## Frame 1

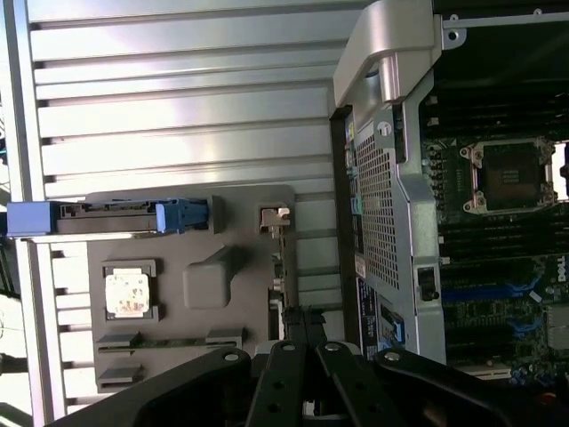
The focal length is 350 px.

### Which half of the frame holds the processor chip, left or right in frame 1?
Left.

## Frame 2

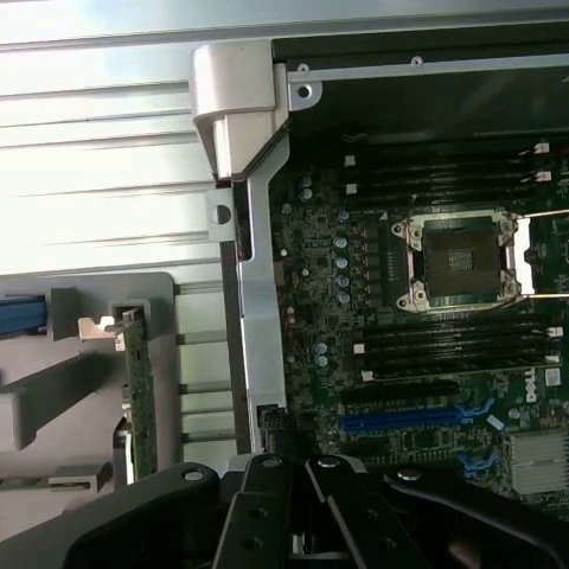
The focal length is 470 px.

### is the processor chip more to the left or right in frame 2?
Right.

